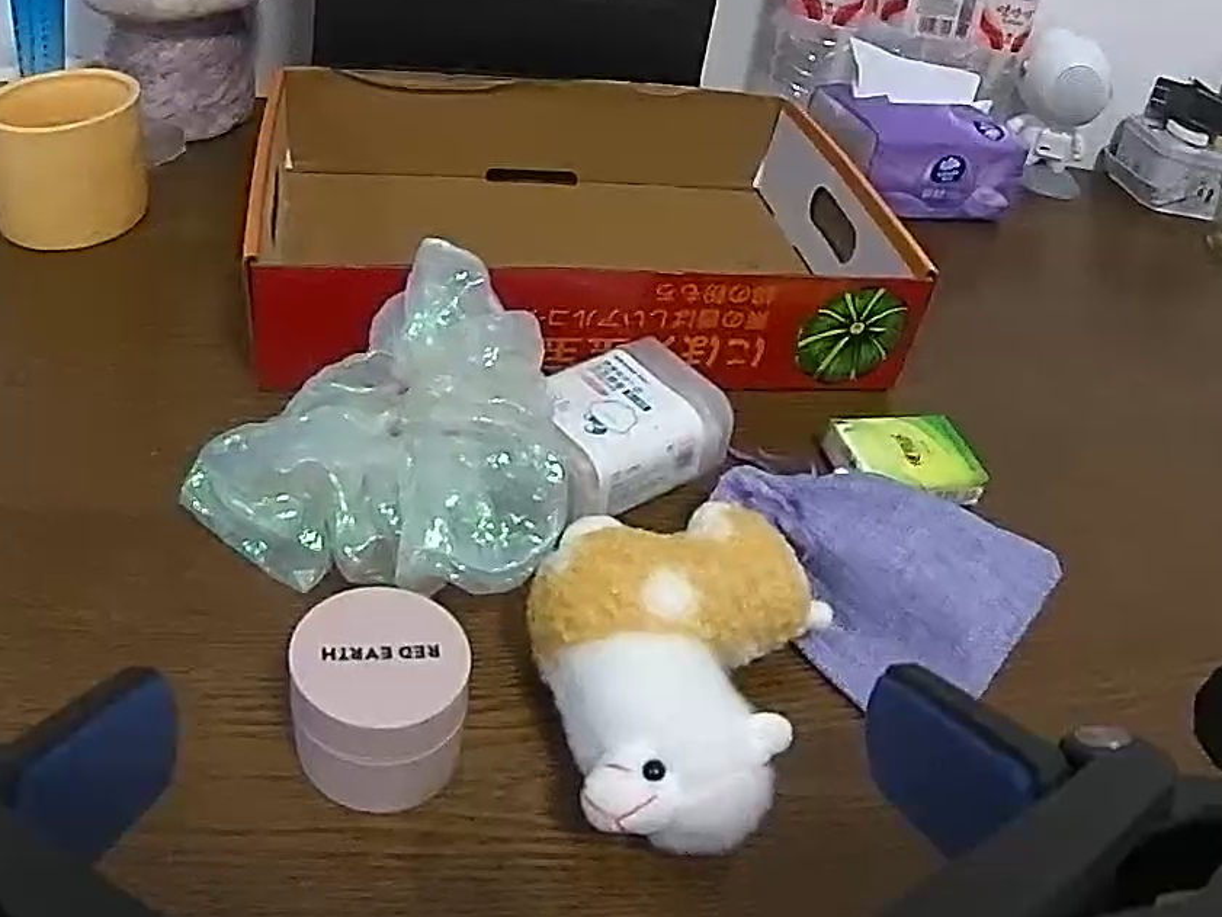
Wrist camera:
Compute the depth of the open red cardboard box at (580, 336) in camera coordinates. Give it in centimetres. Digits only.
49.4

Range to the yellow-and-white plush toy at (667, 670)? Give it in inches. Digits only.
12.9

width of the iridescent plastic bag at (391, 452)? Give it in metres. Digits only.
0.131

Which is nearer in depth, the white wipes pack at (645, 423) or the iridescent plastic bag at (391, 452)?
iridescent plastic bag

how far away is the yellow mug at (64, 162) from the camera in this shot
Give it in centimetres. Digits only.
54.1

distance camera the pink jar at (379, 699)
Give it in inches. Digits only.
12.1

